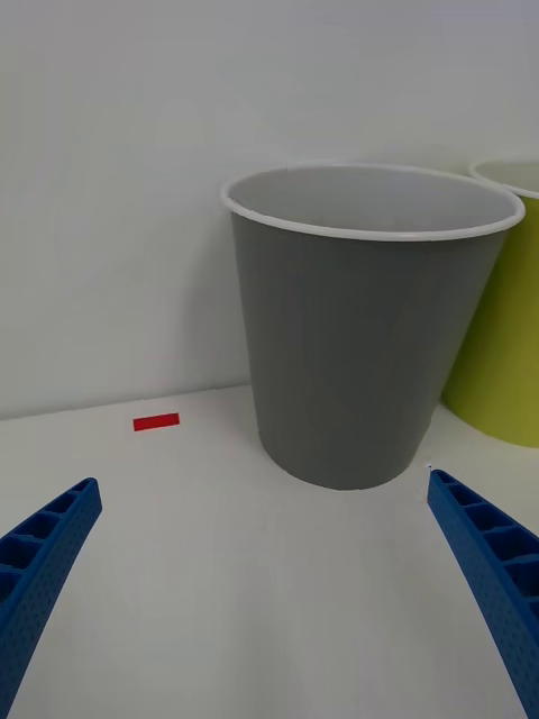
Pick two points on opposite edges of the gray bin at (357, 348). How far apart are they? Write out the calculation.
True size ≈ 26.3 cm
Edges: (367, 165), (412, 457)
Size in pixels = √((412 - 367)² + (457 - 165)²) = 295 px
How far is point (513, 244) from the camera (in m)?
0.337
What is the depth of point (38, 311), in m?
0.403
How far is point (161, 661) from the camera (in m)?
0.266
